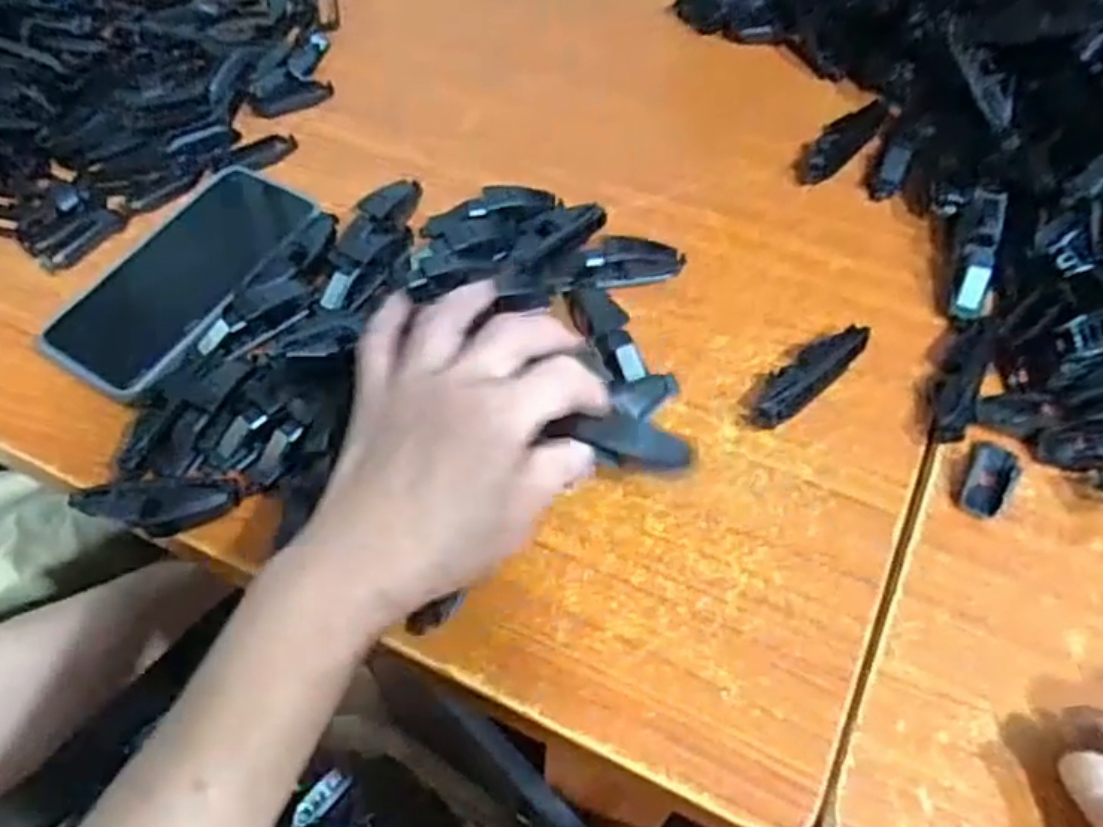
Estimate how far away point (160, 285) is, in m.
0.496
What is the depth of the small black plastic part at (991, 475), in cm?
39.9
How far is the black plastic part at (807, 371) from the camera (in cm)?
43.5
